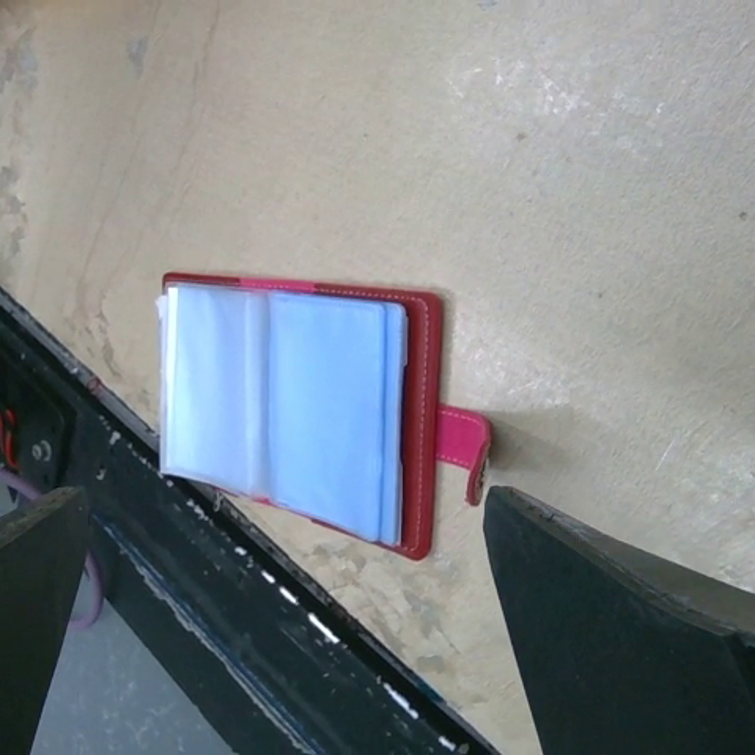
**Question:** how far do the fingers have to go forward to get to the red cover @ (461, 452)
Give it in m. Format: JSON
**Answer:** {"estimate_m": 0.069}

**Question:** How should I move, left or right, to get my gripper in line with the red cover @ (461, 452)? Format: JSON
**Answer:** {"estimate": "right"}

